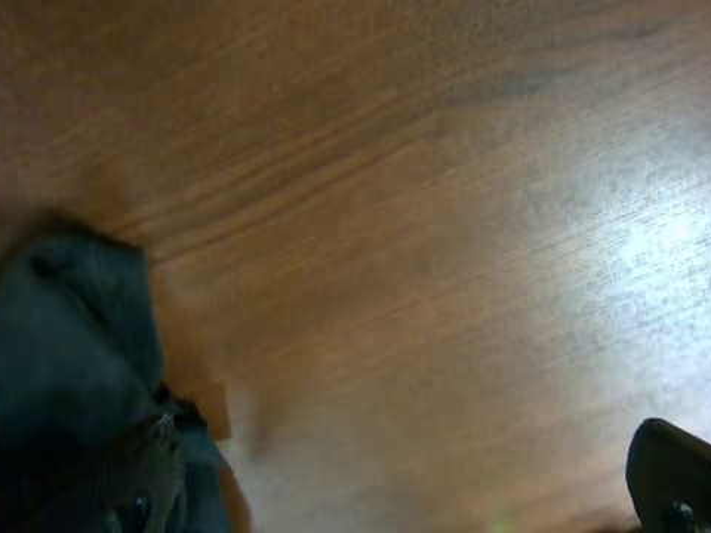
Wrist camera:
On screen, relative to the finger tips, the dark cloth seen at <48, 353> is higher.
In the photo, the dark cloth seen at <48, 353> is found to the left of the gripper.
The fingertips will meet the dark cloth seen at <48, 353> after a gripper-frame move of 177 mm left, 67 mm down and 123 mm forward.
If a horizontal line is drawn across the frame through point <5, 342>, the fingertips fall below it.
